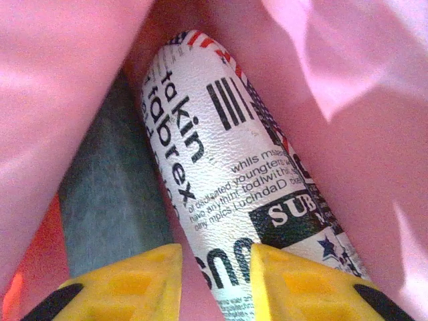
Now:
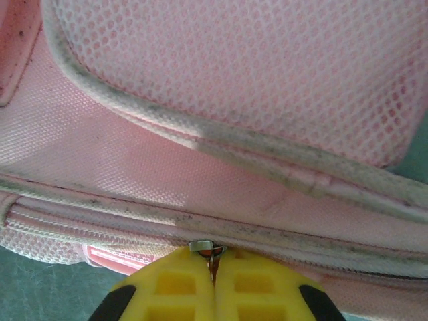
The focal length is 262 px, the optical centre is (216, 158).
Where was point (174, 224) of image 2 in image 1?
out of view
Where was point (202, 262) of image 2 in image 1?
moved
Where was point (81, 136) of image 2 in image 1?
out of view
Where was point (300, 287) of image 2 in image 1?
on the gripper
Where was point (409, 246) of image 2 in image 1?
out of view
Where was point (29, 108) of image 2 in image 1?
out of view
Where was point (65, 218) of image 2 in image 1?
out of view
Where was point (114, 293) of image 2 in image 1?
on the gripper
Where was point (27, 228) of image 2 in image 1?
out of view
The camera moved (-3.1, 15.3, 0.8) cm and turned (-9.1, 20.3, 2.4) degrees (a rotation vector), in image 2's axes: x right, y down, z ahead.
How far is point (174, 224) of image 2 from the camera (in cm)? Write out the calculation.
In image 1: out of view, so can't triangulate
Estimated depth ≈ 8.1 cm
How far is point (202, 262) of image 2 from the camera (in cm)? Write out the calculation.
In image 1: it moved, so can't triangulate
Estimated depth ≈ 7.5 cm
